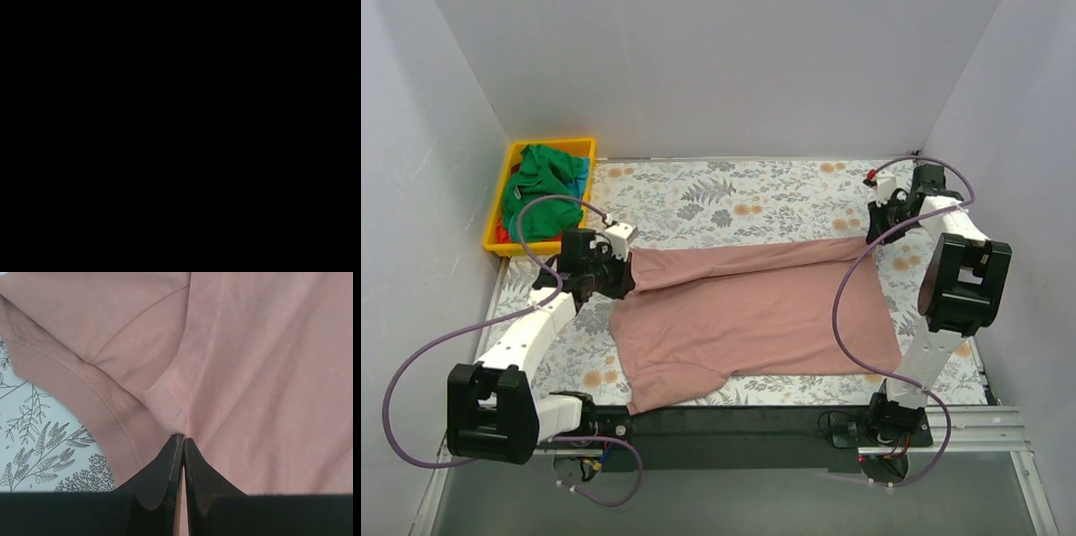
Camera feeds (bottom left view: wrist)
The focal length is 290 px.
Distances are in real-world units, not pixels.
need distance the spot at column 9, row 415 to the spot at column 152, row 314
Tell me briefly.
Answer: About 5.2 inches.
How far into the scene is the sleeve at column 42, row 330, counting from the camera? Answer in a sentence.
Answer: It's roughly 8.7 inches from the lens.
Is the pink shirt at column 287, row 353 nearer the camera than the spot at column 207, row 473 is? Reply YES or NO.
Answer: NO
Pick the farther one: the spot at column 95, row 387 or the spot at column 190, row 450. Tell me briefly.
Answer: Probably the spot at column 95, row 387.
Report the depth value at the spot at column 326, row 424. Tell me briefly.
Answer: About 9.9 inches from the camera.
